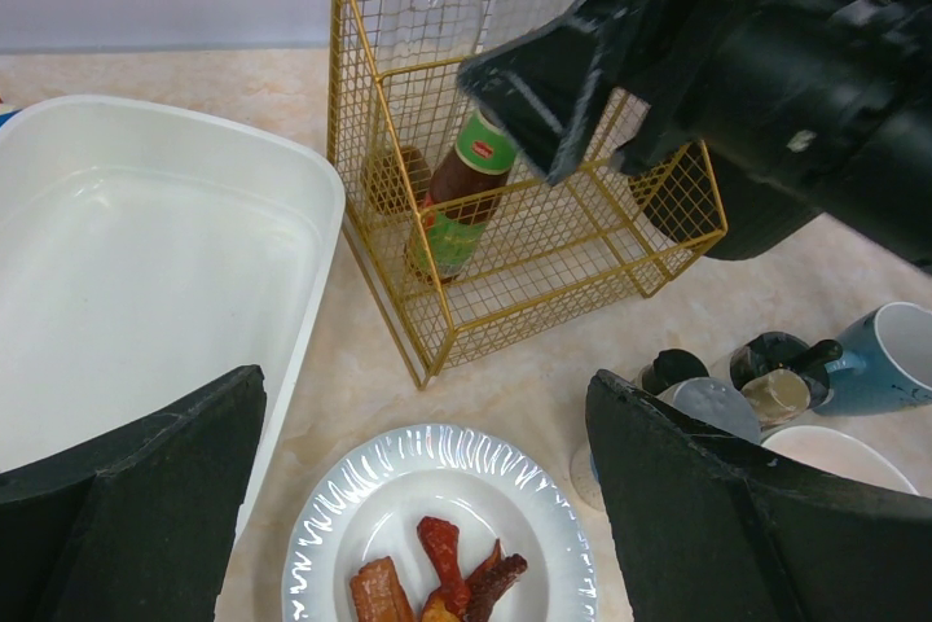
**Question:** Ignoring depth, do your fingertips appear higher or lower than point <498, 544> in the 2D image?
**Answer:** higher

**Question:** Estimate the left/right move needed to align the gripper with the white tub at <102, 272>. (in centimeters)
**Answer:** left by 26.6 cm

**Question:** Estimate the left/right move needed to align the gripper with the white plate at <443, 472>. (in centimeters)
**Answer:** right by 1.7 cm

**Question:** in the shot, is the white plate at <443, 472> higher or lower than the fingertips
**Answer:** lower

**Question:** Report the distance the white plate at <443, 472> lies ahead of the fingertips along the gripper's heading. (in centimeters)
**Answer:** ~9.2 cm

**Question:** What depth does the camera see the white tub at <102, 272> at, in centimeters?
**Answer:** ~46.6 cm

